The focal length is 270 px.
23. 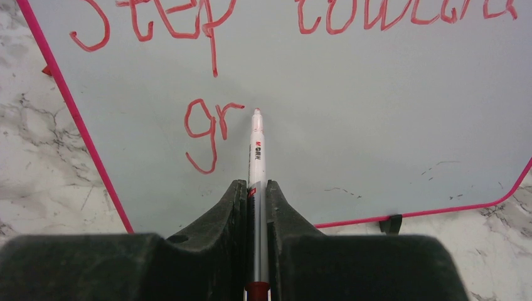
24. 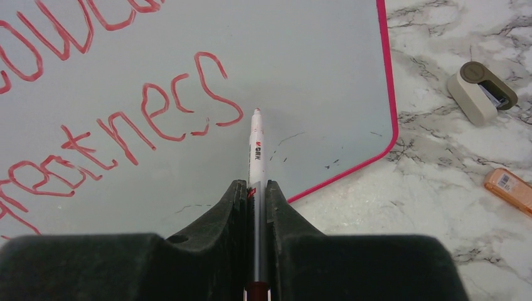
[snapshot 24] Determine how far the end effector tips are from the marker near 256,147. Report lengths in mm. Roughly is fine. 27
